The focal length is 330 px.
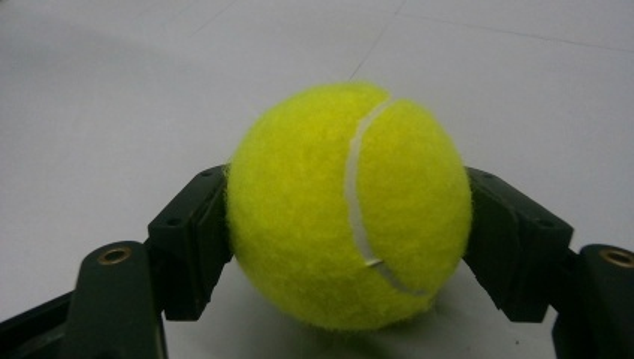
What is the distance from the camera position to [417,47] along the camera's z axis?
0.193 m

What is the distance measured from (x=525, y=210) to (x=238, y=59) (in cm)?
17.7

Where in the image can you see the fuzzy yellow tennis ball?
[349, 205]

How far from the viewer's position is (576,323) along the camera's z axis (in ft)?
0.197

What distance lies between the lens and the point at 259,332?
105 millimetres

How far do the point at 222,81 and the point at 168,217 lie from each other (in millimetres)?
136

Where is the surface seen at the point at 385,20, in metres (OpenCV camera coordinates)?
(0.045, -0.104, 0.213)

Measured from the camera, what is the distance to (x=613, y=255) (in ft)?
0.207

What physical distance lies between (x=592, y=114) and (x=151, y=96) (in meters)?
0.227

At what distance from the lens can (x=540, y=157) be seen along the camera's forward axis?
0.139 meters

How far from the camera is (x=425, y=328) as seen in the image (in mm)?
103

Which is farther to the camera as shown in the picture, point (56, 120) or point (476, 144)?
point (56, 120)

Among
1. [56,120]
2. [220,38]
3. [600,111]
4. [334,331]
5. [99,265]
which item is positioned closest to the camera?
[99,265]

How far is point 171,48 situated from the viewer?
0.211 meters

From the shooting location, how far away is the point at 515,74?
173mm

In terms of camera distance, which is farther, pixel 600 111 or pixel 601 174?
pixel 600 111

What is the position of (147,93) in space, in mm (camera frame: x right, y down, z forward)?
(-97, -49, 185)

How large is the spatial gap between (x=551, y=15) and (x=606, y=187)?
0.438 feet
